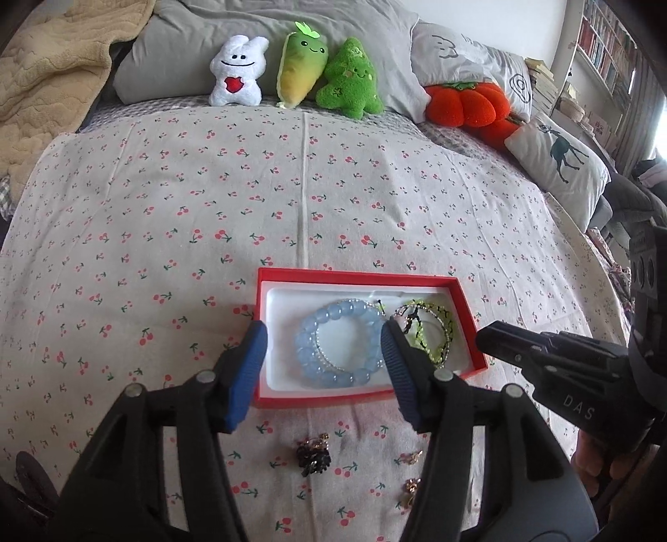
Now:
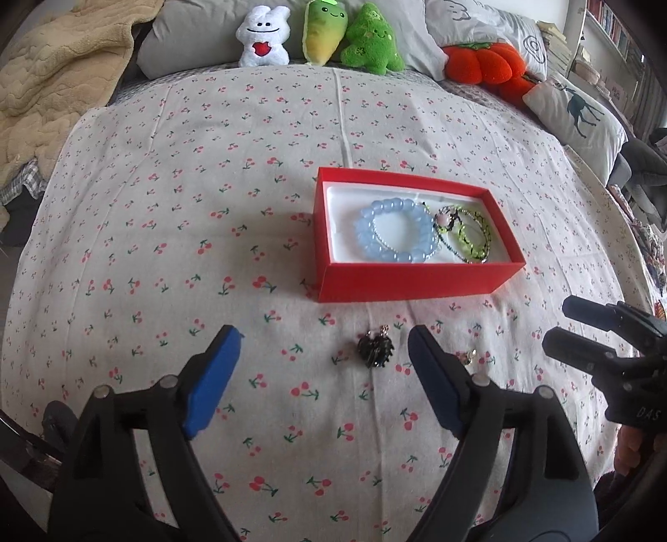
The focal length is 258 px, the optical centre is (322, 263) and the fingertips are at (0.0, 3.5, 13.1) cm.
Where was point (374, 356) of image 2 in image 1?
[311, 466]
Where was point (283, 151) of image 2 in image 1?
[234, 221]
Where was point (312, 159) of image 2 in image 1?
[263, 234]
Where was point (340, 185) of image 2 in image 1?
[283, 286]
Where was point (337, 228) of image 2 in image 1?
[275, 342]
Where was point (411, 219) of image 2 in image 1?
[362, 323]
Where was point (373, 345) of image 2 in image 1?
[310, 458]
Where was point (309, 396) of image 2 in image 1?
[248, 493]
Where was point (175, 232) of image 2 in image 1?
[119, 314]
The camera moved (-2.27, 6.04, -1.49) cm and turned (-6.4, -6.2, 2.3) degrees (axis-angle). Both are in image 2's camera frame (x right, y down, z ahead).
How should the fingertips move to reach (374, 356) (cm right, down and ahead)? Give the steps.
In image 1: (311, 466)
Lens distortion: too large to triangulate
Estimated depth ≈ 16.5 cm
Right of the camera ≈ 3.5 cm
Down from the camera ≈ 6.4 cm
From the fingertips = (right, down, depth) - fingertips = (3.5, 6.4, 16.5) - (0.0, 3.5, 13.1) = (3.5, 2.9, 3.4) cm
Between the fingers? no
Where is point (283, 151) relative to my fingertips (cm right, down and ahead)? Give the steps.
In image 1: (234, 221)
Lens distortion: too large to triangulate
Estimated depth ≈ 27.8 cm
Right of the camera ≈ -4.5 cm
Down from the camera ≈ -13.0 cm
From the fingertips = (right, down, depth) - fingertips = (-4.5, -13.0, 27.8) - (0.0, 3.5, 13.1) = (-4.5, -16.5, 14.7) cm
Between the fingers? no
